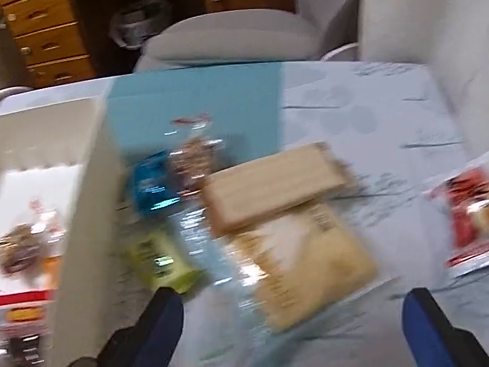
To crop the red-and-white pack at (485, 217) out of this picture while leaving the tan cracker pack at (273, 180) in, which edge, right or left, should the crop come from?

Right

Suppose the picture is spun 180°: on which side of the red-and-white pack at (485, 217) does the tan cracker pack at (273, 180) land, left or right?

Right

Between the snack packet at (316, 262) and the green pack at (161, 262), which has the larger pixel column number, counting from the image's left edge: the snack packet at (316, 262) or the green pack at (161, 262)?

The snack packet

